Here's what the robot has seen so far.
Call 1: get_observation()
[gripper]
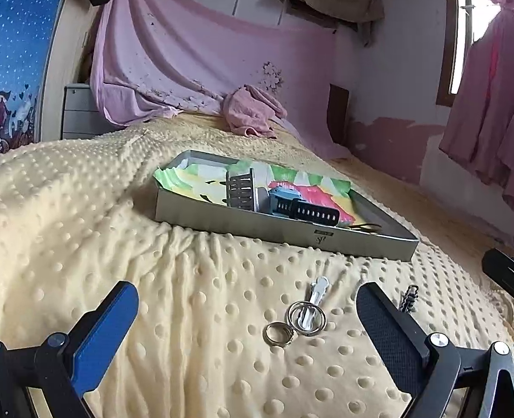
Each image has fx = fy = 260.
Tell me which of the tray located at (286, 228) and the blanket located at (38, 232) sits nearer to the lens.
The blanket
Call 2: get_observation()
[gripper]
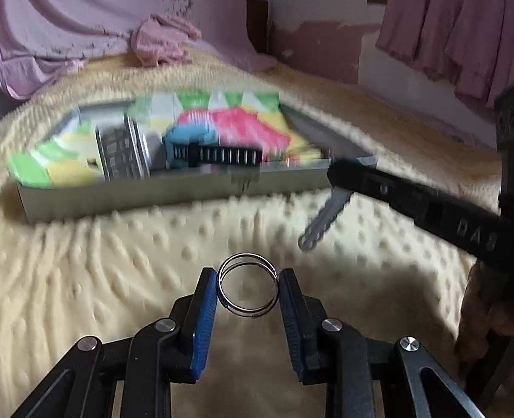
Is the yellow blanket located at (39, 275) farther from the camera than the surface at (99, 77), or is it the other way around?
The surface at (99, 77)
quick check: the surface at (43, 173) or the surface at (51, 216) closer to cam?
The surface at (51, 216)
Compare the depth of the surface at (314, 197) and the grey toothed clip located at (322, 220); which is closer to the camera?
The grey toothed clip located at (322, 220)
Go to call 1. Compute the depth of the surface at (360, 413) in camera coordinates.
11.0 centimetres
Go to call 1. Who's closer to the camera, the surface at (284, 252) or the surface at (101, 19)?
The surface at (284, 252)
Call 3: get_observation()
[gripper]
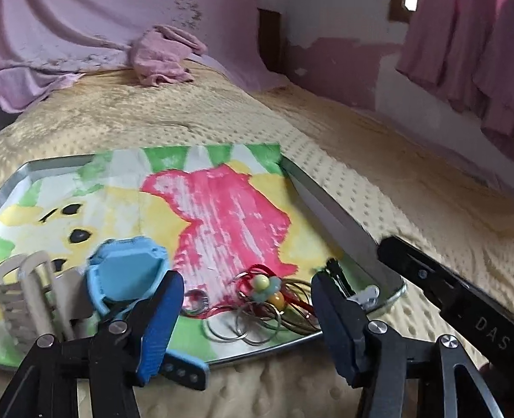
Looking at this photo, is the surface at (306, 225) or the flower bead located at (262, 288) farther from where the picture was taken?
The surface at (306, 225)
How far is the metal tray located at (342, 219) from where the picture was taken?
25.4 centimetres
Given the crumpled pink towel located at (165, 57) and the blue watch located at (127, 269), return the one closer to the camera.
The blue watch
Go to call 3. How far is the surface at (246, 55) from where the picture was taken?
145.1 centimetres
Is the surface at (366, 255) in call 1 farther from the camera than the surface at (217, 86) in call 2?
No
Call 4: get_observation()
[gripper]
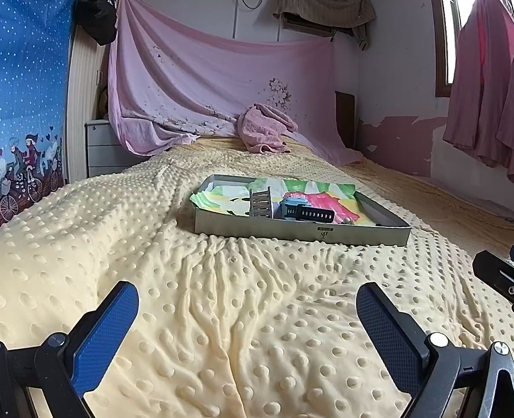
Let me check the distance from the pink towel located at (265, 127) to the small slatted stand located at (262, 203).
112.5 centimetres
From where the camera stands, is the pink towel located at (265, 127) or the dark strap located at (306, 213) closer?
The dark strap
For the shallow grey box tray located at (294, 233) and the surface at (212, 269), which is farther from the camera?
The shallow grey box tray located at (294, 233)
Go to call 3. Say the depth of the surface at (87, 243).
19.2 centimetres
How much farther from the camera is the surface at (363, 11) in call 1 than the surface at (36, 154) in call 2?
130.2 centimetres
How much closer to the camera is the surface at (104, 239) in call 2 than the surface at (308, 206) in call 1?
12.5 centimetres
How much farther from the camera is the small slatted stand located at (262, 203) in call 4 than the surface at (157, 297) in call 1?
20.6 centimetres
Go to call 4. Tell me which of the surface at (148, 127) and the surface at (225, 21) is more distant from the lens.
The surface at (225, 21)
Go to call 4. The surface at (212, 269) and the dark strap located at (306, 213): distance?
15.7 centimetres
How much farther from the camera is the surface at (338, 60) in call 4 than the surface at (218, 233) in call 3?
157.1 centimetres
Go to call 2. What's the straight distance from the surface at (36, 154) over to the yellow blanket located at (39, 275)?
13.4 centimetres
